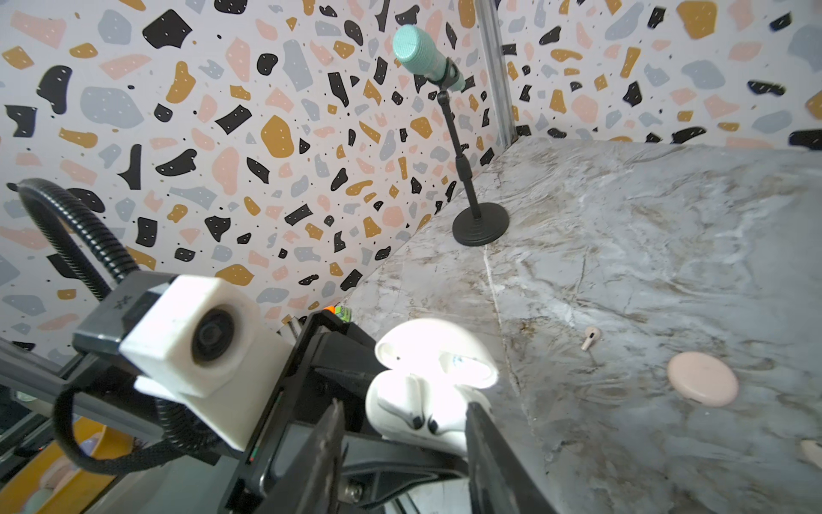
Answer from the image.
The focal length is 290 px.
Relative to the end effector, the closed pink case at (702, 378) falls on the right.
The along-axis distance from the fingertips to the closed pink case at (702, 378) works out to 5.3in.
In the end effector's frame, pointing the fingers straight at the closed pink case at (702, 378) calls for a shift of 11.5in to the right and 5.5in down.
